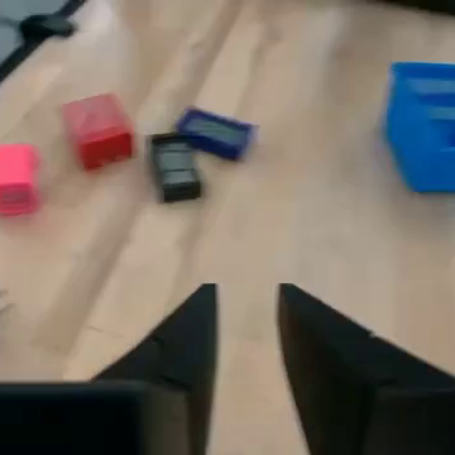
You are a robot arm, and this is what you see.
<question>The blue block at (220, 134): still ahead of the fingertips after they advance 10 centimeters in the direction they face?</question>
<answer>yes</answer>
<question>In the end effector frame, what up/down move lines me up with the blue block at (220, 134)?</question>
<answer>0.9 centimeters up</answer>
